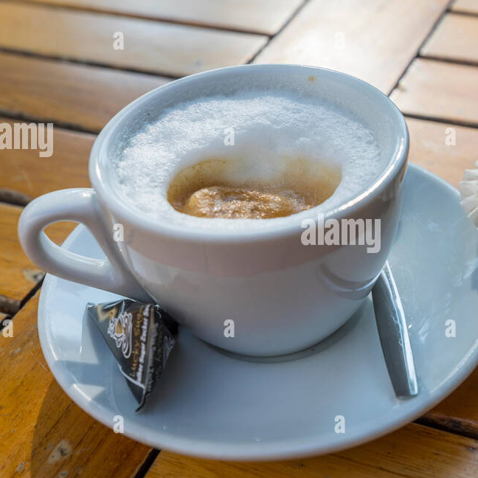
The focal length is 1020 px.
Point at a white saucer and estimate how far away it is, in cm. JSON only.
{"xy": [302, 380], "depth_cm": 30.2}
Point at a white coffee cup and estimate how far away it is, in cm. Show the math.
Position in the image: (231, 263)
Edge pixels: (26, 252), (400, 206)
Apparent size = sqrt((400 - 26)^2 + (252 - 206)^2) = 377 px
Real size ≈ 11.0 cm
Depth = focal length * real size / apparent size = 1020 * 11.0 / 377 = 29.8 cm
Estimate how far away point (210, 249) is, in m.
0.273
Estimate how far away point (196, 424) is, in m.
0.286
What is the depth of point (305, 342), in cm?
31.0
